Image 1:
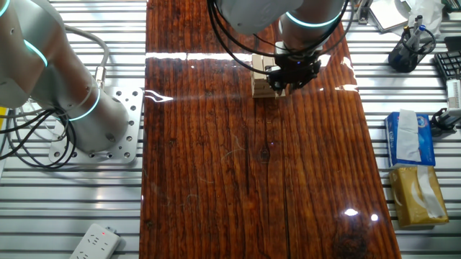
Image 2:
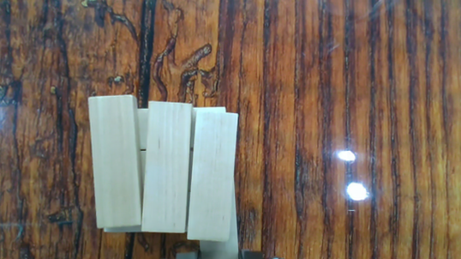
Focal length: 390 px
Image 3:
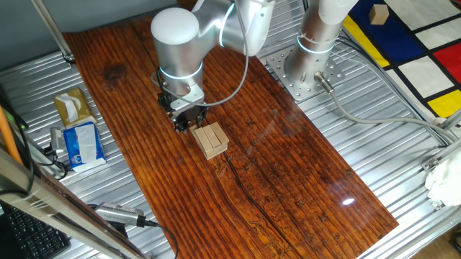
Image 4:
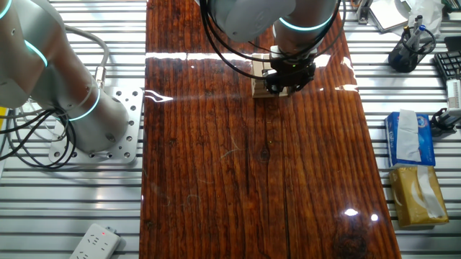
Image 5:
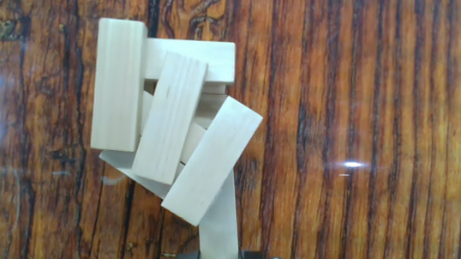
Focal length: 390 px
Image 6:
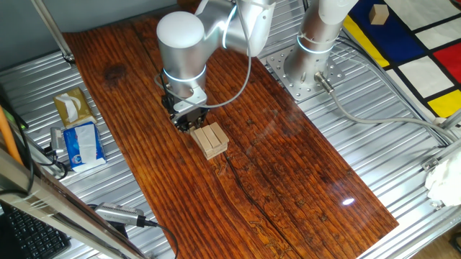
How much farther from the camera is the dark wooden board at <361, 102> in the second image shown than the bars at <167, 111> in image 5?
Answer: 9.5 cm
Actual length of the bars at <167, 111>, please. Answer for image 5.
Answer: ~7.5 cm
